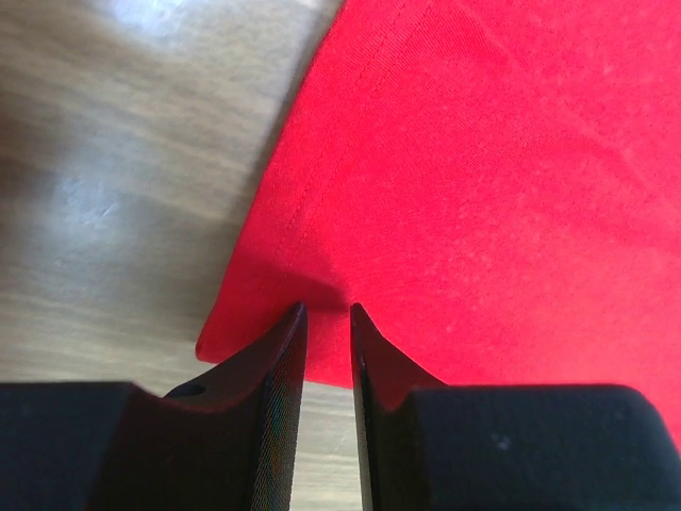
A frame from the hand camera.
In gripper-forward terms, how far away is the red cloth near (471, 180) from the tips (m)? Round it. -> 0.04 meters ahead.
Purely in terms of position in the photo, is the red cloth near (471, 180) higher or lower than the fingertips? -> In the photo, the red cloth near (471, 180) appears higher than the fingertips.
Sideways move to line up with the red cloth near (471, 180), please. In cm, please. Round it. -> Something like 5 centimeters right.
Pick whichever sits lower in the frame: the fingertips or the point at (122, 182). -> The fingertips are lower in the frame.
